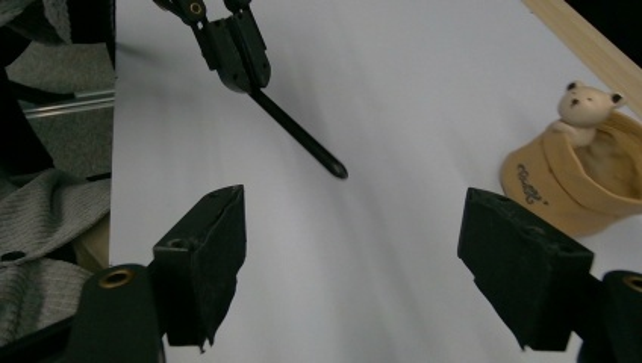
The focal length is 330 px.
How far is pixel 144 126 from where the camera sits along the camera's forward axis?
0.30 metres

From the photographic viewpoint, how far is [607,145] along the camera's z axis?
238 mm

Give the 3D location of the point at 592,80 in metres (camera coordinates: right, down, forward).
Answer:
(0.296, -0.110, 0.353)

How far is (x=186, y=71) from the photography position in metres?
0.34

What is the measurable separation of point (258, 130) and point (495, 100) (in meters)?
0.24

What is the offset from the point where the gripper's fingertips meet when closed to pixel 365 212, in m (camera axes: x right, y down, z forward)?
(0.028, 0.016, 0.149)

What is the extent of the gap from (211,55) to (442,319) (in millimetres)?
221

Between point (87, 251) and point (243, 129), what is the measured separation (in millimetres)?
194

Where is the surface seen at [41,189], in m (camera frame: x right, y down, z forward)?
(-0.279, 0.007, 0.327)

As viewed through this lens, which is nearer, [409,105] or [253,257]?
[253,257]

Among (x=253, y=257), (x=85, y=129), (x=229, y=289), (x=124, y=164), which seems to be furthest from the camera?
(x=85, y=129)

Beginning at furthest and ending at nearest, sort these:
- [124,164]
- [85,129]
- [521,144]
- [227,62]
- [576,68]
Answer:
1. [85,129]
2. [576,68]
3. [521,144]
4. [124,164]
5. [227,62]

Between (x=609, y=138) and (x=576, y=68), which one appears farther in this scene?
(x=576, y=68)

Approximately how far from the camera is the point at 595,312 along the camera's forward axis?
6.4cm

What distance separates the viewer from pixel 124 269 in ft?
0.22

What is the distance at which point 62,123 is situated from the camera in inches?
40.87

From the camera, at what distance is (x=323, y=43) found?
1.200 ft

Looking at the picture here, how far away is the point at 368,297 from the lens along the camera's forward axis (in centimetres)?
22.9

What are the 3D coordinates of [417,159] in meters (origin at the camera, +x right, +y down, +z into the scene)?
(0.086, -0.020, 0.289)

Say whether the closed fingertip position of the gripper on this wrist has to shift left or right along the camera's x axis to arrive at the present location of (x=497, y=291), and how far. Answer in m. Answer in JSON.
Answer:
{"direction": "right", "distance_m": 0.037}

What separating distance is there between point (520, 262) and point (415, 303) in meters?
0.17

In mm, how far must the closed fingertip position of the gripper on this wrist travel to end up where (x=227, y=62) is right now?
115

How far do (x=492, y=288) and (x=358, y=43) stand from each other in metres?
0.34

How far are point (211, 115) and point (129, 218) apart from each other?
11.5 centimetres

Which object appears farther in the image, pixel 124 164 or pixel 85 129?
pixel 85 129

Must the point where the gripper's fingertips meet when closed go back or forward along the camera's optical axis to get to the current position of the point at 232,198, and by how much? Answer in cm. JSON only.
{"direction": "back", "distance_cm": 2.1}

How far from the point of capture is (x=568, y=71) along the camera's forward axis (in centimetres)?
35.7
